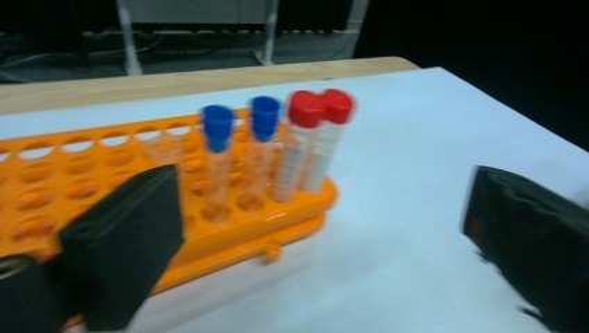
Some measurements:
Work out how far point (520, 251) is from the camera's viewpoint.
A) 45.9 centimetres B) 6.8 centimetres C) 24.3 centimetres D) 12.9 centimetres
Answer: B
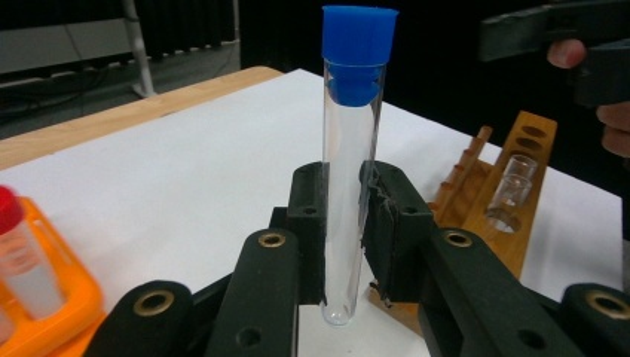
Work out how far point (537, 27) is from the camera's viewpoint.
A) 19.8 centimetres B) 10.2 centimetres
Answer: A
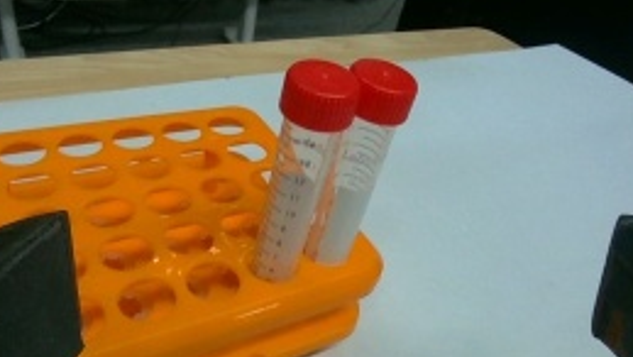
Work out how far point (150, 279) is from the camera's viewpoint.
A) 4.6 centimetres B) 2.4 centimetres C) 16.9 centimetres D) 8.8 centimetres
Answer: C
